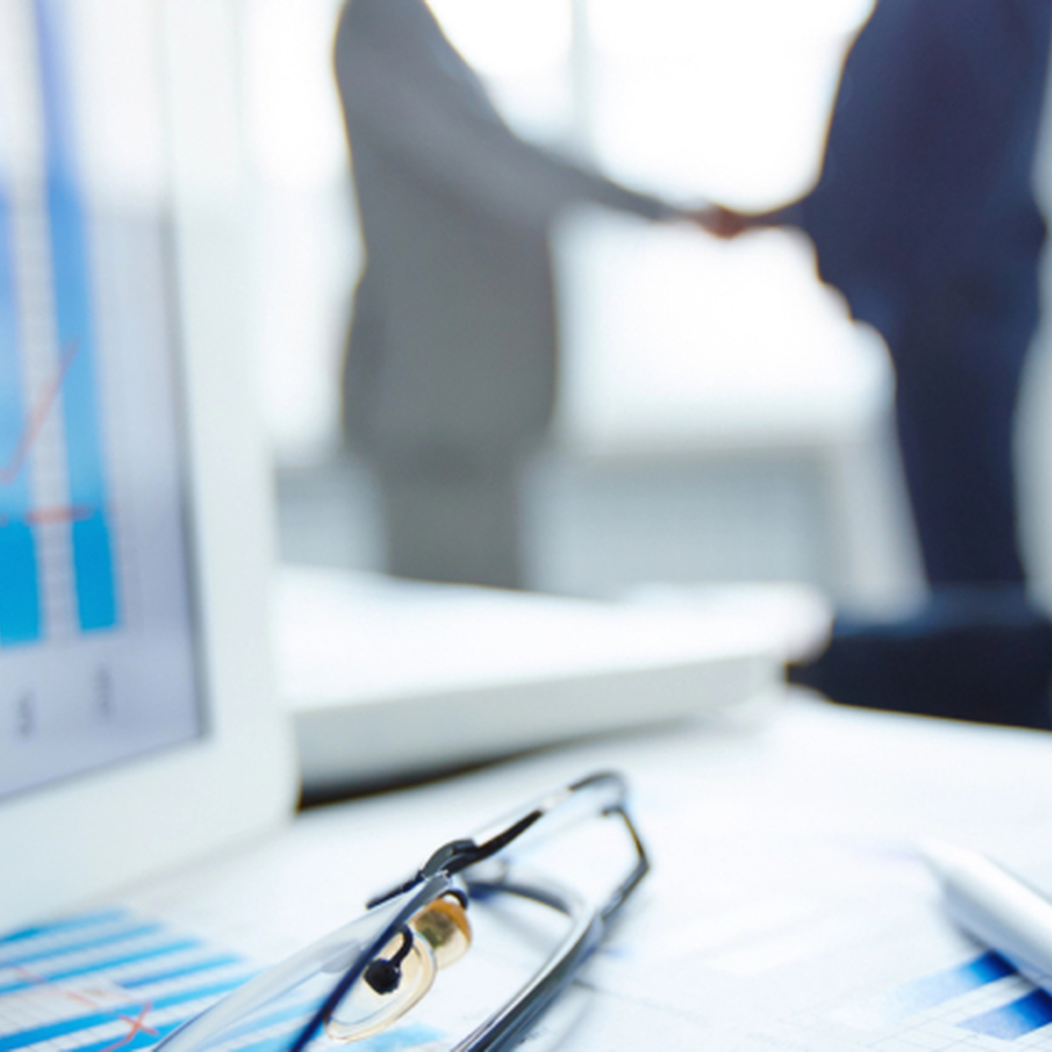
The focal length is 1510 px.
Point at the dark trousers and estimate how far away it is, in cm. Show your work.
Pixel: (963, 426)
Opposite edges: (961, 287), (963, 588)
Span in the image = √((963 − 961)² + (588 − 287)²) = 301 px
Actual span ≈ 52.0 cm
Depth = focal length × actual span / span in the image = 1510 × 52.0 / 301 = 260.9 cm
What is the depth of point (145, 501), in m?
0.959
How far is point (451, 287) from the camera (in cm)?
318.9
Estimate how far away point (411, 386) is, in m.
3.335
